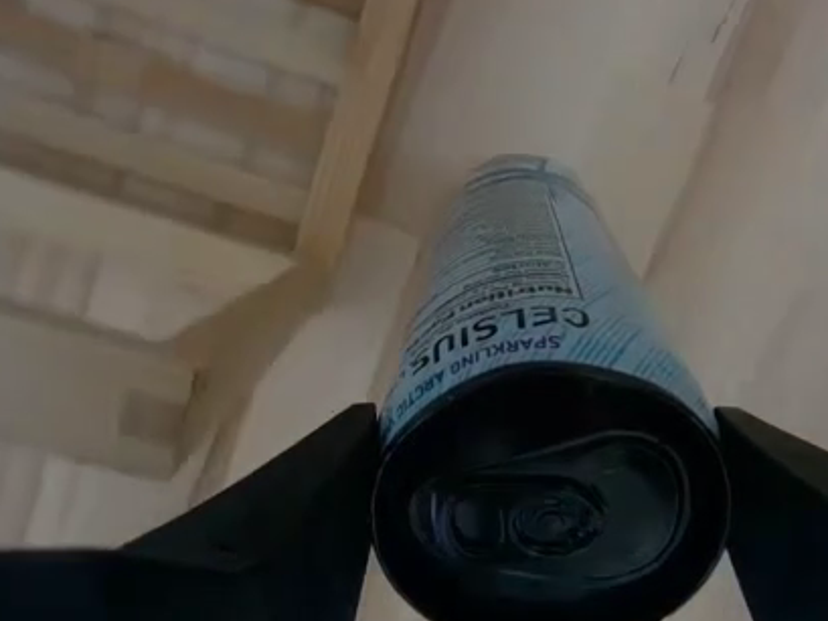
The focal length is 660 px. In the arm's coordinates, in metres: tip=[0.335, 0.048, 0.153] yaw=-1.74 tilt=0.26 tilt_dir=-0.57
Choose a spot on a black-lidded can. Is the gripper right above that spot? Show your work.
Black-lidded can: at (551, 514)
Spot straight below the gripper: (561, 444)
Offset right in the picture: about -0.004 m
Offset up in the picture: about -0.009 m
Picture right, in the arm's axes = (cos(yaw), sin(yaw)) = (cos(-1.74), sin(-1.74)) = (-0.168, -0.986)
Picture up, in the arm's axes = (-sin(yaw), cos(yaw)) = (0.986, -0.168)
Move = offset right * picture right + offset up * picture up = -0.004 * (-0.168, -0.986) + (-0.009) * (0.986, -0.168) = (-0.008, 0.005) m
Target = tip + move = (0.335, 0.048) + (-0.008, 0.005) = (0.327, 0.053) m
Length of the move = sqrt((-0.008)^2 + 0.005^2) = 0.009 m
Lined up (within 0.02 m)? 0.009 < 0.02, so yes
